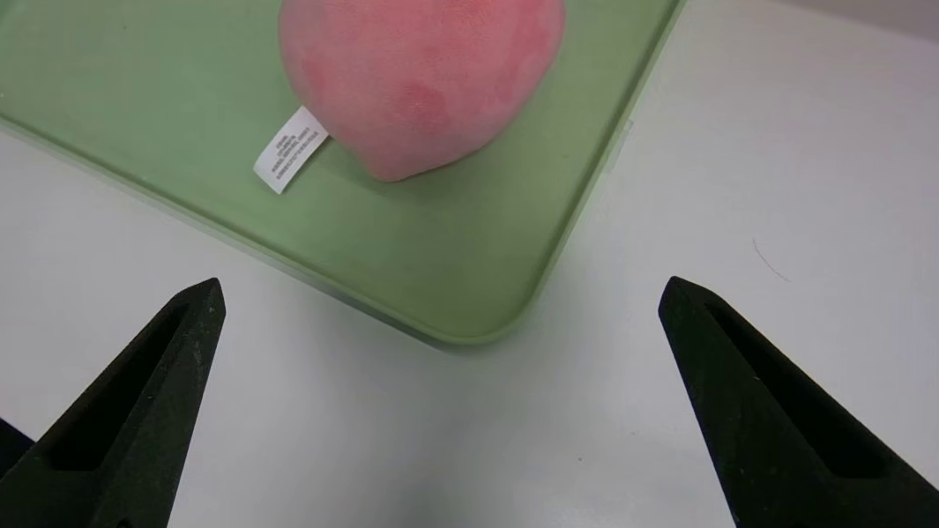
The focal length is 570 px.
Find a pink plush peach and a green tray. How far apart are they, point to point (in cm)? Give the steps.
Pink plush peach: at (422, 70), depth ≈ 22.4 cm
Green tray: at (131, 115), depth ≈ 32.8 cm
Gap across the image ≈ 16.3 cm
Depth gap = 32.8 − 22.4 = 10.4 cm
Straight-line distance = √(gap across the image² + depth gap²) = √(16.3² + 10.4²) = 19.3 cm
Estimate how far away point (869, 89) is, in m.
0.262
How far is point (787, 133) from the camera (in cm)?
26.4
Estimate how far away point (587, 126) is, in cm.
28.0
